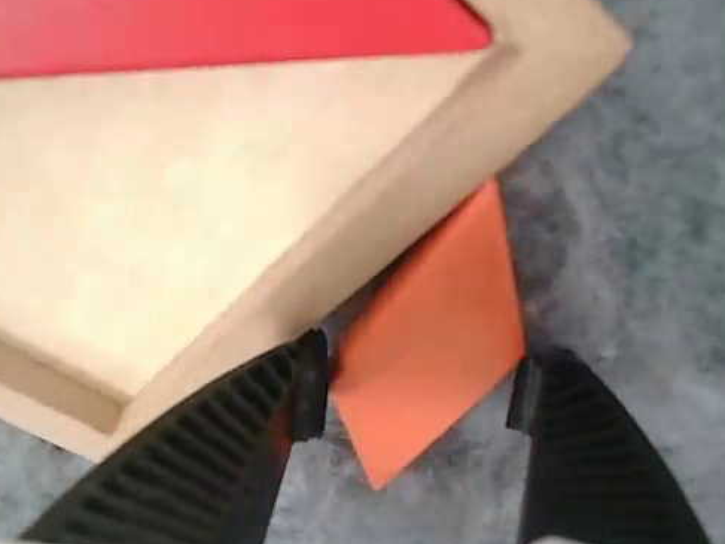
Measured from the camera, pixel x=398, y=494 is 5.7 in away.
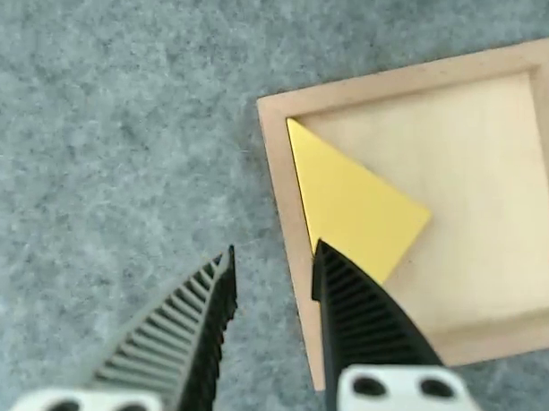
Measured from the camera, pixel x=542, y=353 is 6.7 in away.
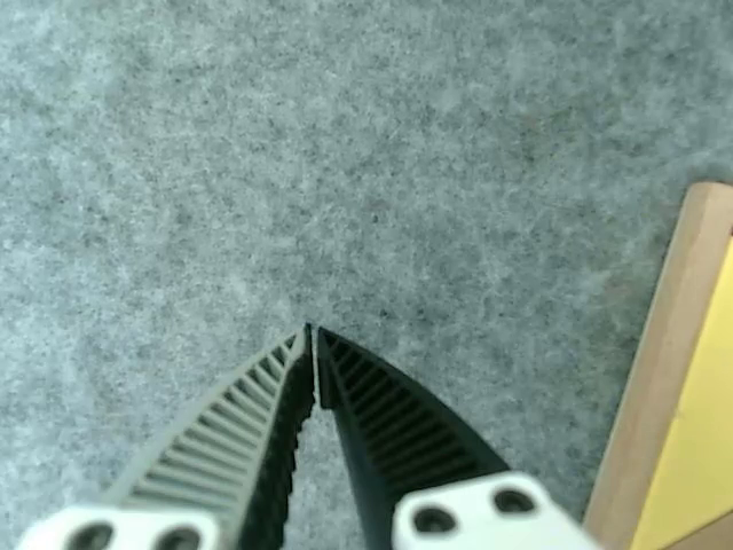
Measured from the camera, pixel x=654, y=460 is 5.7 in away.
